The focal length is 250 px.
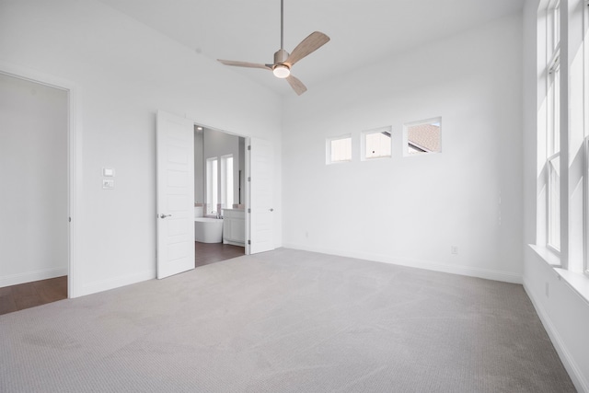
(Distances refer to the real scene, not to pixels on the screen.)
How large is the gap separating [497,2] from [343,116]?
2.57 metres

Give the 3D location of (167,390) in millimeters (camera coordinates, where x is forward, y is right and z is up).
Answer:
(1512, -753, -1156)

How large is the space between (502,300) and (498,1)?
3.62 metres

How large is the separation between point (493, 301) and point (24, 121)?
6.40 meters

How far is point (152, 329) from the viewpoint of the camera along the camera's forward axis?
223 centimetres

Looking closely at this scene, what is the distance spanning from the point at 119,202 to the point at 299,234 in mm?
3460

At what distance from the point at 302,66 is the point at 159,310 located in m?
4.46

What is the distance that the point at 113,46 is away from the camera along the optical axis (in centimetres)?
328

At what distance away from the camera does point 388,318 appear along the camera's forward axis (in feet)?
7.97

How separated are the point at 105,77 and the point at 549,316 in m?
5.29

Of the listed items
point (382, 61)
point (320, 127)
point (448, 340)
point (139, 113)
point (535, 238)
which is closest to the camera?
point (448, 340)

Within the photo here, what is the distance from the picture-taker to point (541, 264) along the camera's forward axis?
2404 mm

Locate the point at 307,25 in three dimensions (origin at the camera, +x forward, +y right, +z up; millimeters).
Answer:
(3570, 188, 2406)

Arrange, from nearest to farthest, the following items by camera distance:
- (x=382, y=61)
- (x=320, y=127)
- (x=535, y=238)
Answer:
(x=535, y=238), (x=382, y=61), (x=320, y=127)

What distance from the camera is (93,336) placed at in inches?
82.7

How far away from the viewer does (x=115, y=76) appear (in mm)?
3303

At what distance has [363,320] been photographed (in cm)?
239

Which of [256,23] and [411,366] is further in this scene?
[256,23]

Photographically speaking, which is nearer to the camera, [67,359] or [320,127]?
[67,359]

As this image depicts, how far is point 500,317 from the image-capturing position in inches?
95.7

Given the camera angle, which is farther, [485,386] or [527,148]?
[527,148]

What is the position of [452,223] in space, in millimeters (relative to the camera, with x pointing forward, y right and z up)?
(3844, 2388, -404)

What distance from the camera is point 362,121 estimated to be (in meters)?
4.79
